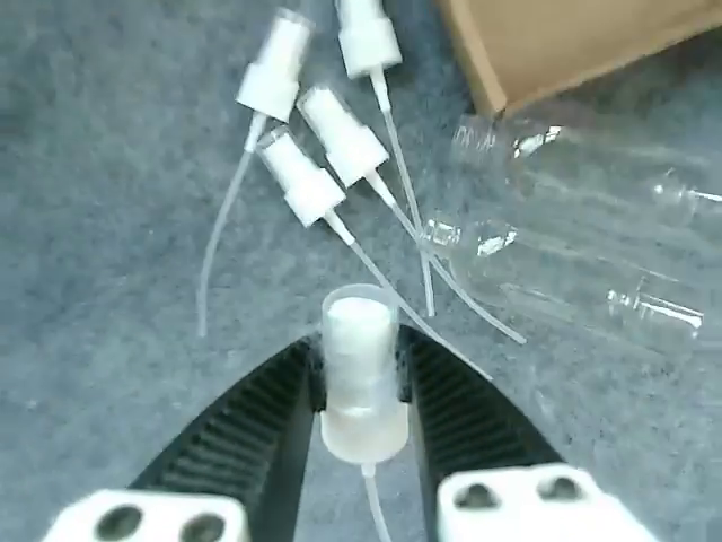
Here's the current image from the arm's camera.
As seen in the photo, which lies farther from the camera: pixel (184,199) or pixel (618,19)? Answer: Pixel (184,199) sits farther back.
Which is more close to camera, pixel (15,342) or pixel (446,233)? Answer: Pixel (446,233) is in front.
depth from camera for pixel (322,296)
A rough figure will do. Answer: Its depth is about 24 cm.
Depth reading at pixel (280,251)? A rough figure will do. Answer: The depth is 24 cm.
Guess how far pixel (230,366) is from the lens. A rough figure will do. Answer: The camera is 26 cm from pixel (230,366).
